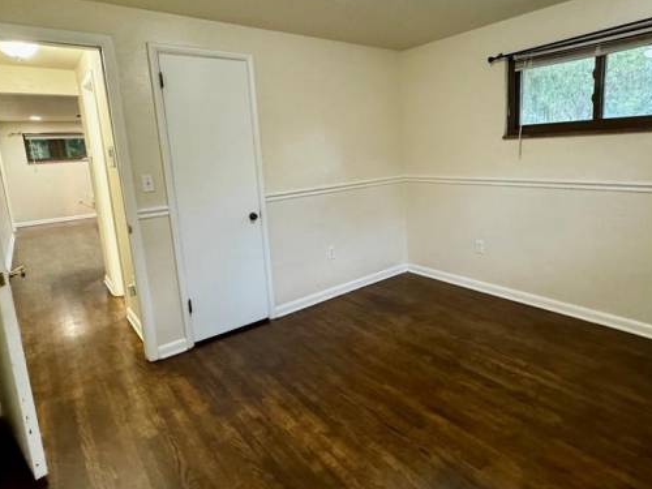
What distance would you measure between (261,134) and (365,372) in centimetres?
186

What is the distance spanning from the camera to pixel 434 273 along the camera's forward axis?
12.9 ft

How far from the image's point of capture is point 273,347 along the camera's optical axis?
9.36 feet

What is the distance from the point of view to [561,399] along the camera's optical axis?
206 centimetres

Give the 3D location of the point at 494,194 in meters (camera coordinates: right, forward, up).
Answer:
(1.45, 3.22, 0.43)

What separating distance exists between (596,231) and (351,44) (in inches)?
98.9

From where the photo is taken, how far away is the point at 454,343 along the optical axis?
2.69m

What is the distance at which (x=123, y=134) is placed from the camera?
2416mm

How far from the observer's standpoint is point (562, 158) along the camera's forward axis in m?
2.74

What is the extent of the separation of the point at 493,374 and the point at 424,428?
2.08ft

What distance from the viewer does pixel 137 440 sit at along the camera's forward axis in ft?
6.76

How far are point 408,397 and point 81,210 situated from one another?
9871mm

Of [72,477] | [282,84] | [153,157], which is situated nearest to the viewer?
[72,477]

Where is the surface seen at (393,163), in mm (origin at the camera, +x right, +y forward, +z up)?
(699, 3903, 841)

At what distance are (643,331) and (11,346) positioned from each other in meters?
3.50

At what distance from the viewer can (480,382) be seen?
2.25m

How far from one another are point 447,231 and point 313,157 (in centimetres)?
148

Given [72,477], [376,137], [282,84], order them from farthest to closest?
[376,137] > [282,84] > [72,477]

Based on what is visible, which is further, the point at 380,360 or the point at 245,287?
the point at 245,287

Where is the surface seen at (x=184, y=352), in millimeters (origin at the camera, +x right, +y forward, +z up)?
(-977, 2870, -740)

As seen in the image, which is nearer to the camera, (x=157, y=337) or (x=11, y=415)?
(x=11, y=415)

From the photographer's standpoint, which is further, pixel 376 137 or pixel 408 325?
pixel 376 137

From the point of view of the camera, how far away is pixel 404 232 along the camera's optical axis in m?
4.15
